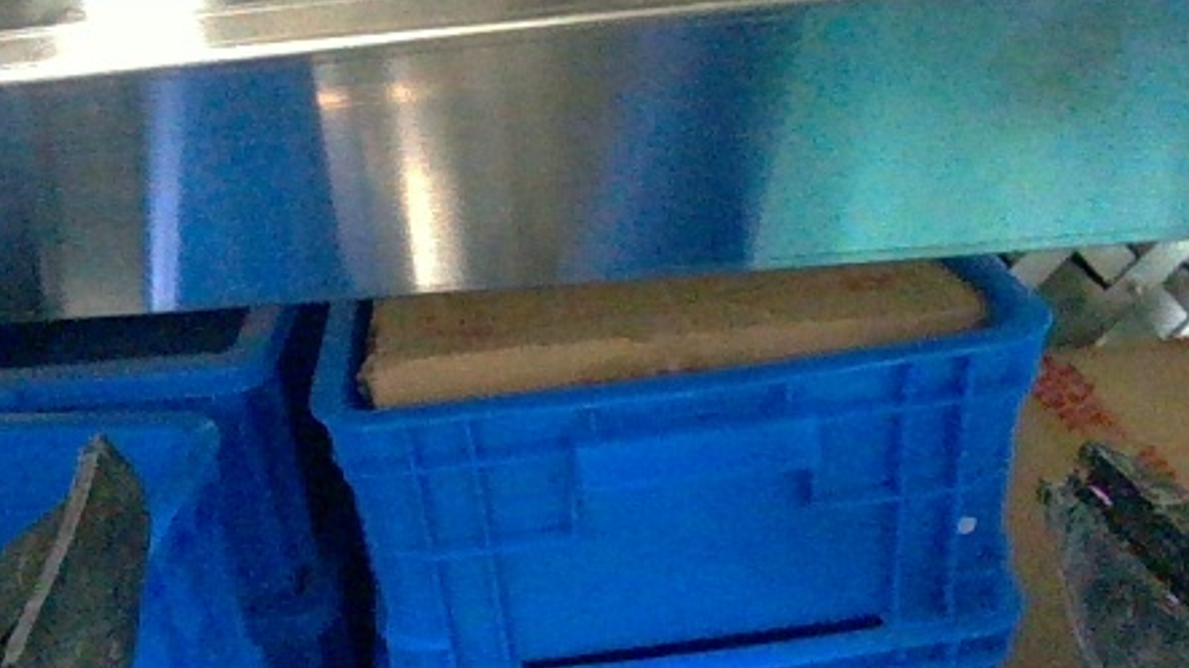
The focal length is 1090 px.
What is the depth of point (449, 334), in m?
0.501
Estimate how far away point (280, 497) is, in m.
0.534
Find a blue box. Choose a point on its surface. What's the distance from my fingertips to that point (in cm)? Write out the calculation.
Where the fingertips would meet: at (601, 502), depth ≈ 10.0 cm
Blue box: at (629, 519), depth ≈ 47.8 cm
Forward = object depth - fingertip depth = 47.8 - 10.0 = 37.8 cm
Right of the fingertips ≈ 4.5 cm
Down from the fingertips ≈ 9.3 cm
Total distance = √(forward² + right² + down²) = √(37.8² + 4.5² + 9.3²) = 39.2 cm
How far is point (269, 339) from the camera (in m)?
0.517
